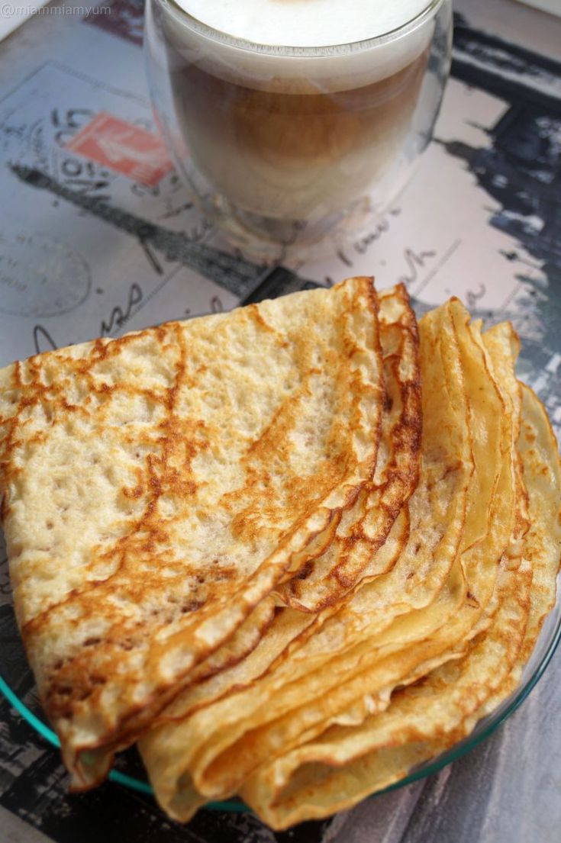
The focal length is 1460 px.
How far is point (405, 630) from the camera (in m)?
0.339
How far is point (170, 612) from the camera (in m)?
0.338
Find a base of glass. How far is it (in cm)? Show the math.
Location: (285, 231)
Edges: (204, 213), (366, 224)
Span in pixels = √((366 - 204)² + (224 - 213)²) = 162 px
Actual span ≈ 5.0 cm
Distance from the camera = focal length × actual span / span in pixels = 1460 × 5.0 / 162 = 45.1 cm
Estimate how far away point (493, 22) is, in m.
0.505
